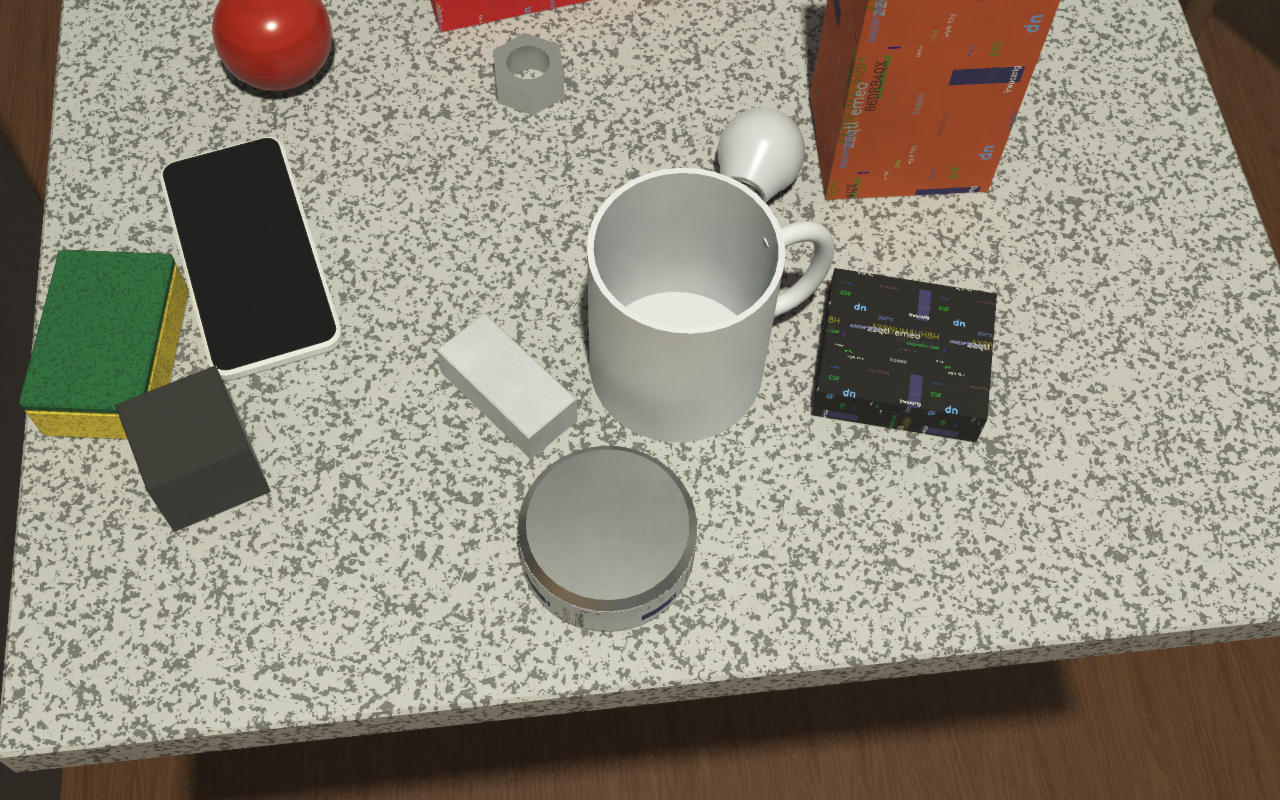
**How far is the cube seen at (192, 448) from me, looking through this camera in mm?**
Around 697 mm.

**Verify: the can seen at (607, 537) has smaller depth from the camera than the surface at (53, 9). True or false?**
True.

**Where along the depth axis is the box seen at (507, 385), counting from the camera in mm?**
Around 744 mm.

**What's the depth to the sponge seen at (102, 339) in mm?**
Around 741 mm.

